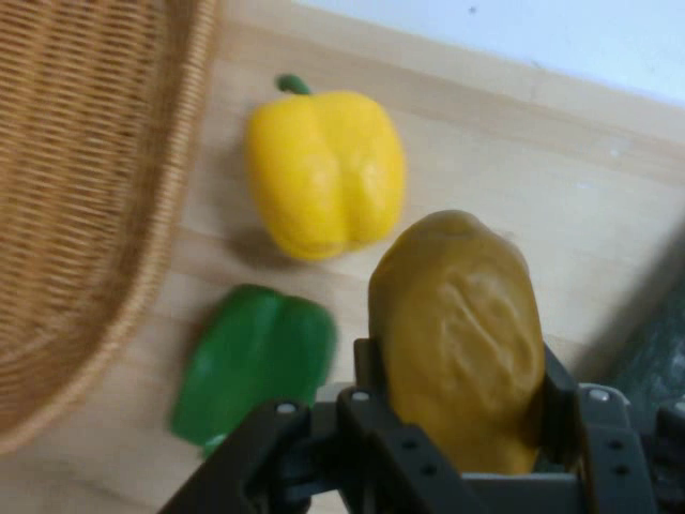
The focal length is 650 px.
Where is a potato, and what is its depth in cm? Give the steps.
Pixel: (461, 344)
Opposite edges: (380, 342), (543, 342)
Span in the image = 543 − 380 = 163 px
Real span ≈ 4.0 cm
Distance from the camera = focal length × real span / span in the image = 650 × 4.0 / 163 = 16.0 cm
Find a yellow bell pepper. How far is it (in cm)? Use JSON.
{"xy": [328, 172], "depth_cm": 27.9}
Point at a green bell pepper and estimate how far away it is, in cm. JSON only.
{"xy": [257, 359], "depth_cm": 28.5}
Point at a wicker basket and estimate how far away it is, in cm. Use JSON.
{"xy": [74, 192], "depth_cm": 34.3}
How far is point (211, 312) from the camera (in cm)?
34.0
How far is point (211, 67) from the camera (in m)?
0.351
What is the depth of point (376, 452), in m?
0.112
